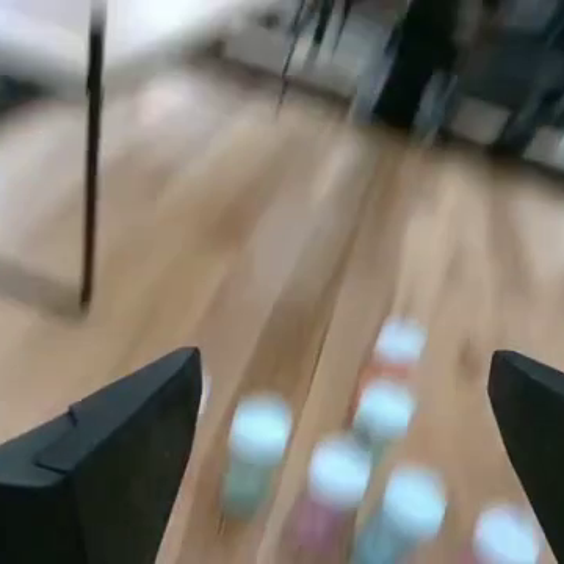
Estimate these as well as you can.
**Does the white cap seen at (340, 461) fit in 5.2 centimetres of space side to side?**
Yes

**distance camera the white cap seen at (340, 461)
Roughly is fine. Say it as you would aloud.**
Twenty-two centimetres

